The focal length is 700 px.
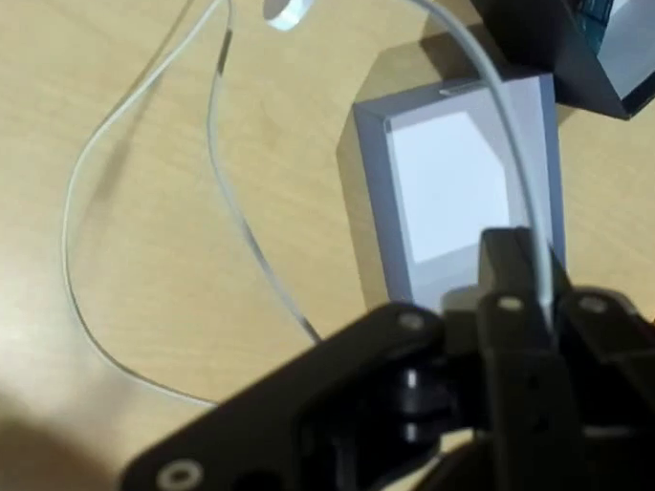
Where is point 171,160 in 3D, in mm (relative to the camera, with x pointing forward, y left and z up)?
(446, 96, 53)

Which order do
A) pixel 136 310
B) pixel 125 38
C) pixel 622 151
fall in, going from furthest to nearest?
pixel 622 151, pixel 136 310, pixel 125 38

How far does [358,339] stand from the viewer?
0.116m

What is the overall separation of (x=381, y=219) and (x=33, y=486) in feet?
0.951

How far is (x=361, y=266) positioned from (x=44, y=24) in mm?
256

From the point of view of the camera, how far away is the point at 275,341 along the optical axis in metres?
0.514

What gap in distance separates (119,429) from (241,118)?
0.745ft

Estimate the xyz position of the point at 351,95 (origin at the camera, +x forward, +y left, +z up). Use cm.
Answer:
(46.8, -1.6, 10.2)

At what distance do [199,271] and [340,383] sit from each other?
382 millimetres

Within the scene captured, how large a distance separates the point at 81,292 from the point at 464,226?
10.68 inches

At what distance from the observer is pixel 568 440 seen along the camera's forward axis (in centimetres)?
8.4

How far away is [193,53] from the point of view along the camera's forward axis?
1.404ft

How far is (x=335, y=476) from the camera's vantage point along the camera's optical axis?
4.13 inches

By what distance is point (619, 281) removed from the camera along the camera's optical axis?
60.6 centimetres

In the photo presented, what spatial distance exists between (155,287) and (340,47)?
0.198 metres

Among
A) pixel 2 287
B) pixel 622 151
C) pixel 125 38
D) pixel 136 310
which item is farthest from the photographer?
pixel 622 151

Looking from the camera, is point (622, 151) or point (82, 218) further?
point (622, 151)

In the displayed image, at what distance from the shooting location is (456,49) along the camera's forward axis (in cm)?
48.1

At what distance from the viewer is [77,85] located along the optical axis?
41.5 centimetres

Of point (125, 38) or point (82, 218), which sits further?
point (82, 218)

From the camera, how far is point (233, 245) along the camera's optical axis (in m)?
0.479

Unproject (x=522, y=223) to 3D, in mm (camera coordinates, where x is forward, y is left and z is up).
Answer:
(540, -153, 18)
